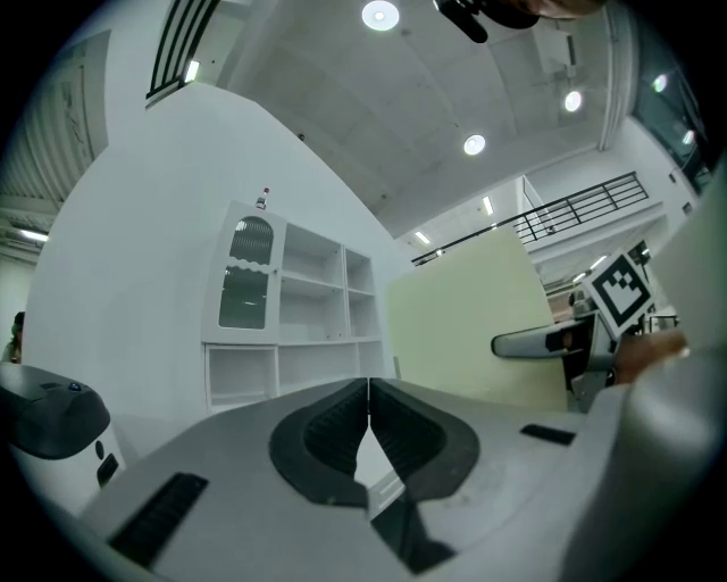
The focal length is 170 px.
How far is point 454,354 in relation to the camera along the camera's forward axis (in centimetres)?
20.9

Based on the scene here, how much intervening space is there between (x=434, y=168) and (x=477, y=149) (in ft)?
4.647

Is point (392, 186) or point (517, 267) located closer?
point (517, 267)

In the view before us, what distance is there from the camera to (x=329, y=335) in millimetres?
1059

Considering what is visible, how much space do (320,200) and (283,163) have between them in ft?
1.588

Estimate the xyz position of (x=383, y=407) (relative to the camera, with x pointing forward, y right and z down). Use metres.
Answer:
(0.090, 0.010, 0.069)

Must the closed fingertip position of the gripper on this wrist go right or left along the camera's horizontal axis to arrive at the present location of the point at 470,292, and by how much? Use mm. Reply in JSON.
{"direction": "right", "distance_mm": 135}

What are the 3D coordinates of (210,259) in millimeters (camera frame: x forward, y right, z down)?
(691, -790, -163)

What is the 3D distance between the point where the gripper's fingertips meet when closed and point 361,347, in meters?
1.228

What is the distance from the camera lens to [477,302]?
20.4 cm

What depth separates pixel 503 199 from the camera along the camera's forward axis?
4.823 metres

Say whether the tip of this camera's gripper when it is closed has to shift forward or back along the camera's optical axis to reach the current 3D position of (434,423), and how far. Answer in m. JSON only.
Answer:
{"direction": "back", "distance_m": 0.054}

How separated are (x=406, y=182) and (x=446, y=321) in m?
5.615

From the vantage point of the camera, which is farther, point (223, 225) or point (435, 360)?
point (223, 225)

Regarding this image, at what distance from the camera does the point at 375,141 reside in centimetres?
354.3

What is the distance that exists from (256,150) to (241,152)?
0.148 meters

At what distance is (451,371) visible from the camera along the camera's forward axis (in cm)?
20.6

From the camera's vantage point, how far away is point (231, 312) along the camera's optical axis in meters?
0.558

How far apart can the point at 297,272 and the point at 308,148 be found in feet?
5.133

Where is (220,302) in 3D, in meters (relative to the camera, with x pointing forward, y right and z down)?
(0.537, -0.550, 0.043)

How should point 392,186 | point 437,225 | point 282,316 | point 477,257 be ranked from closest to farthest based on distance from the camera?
point 477,257, point 282,316, point 392,186, point 437,225

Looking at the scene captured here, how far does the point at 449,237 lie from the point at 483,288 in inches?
283.72

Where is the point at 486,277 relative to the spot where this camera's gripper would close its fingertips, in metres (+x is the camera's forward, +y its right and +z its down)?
(0.093, 0.155, -0.072)

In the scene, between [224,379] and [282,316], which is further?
[282,316]

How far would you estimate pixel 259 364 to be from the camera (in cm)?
76.4

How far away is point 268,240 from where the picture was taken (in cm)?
74.5

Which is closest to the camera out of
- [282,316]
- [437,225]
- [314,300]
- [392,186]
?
[282,316]
